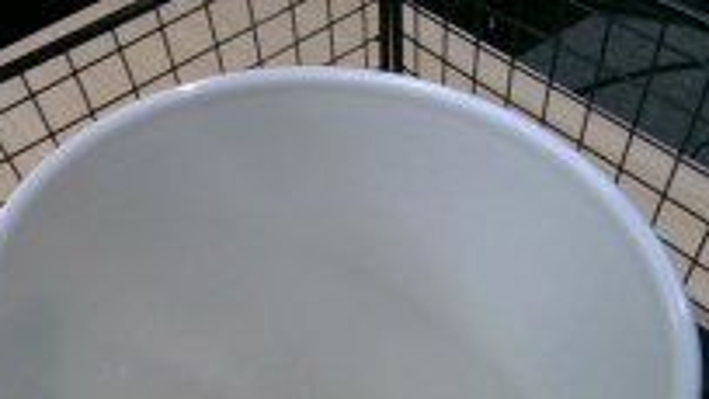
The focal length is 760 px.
[request] Estimate the camera's range to the surface at [269, 126]. Answer in a sentence.
[reply] It's about 0.092m away.
[request] How much distance lies between the surface at [505, 310] and the surface at [467, 157], point to point? Tell me briefly.
[reply] Somewhere around 0.020m.
[request] Let me know the depth of the surface at [467, 157]. Answer in a sentence.
[reply] It's 0.092m away.
